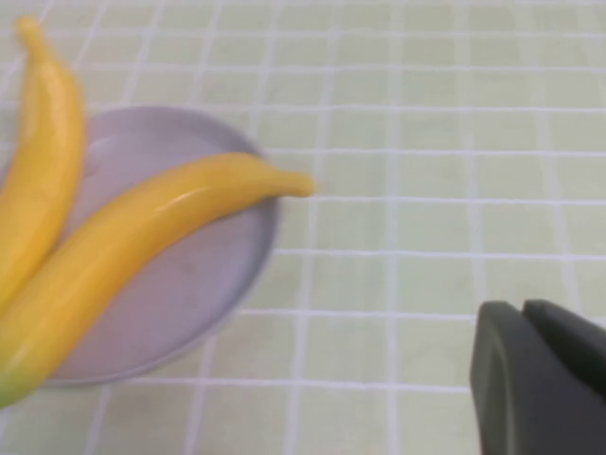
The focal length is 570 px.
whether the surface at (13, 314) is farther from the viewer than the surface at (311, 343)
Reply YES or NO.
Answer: NO
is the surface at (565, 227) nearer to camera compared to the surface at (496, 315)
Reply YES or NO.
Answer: NO
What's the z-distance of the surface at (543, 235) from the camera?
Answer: Roughly 35 centimetres from the viewpoint.
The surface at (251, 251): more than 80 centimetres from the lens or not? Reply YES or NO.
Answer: NO
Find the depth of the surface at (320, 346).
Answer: I'd say 32 centimetres.
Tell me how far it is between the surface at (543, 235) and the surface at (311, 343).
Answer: Best guess: 16 centimetres.
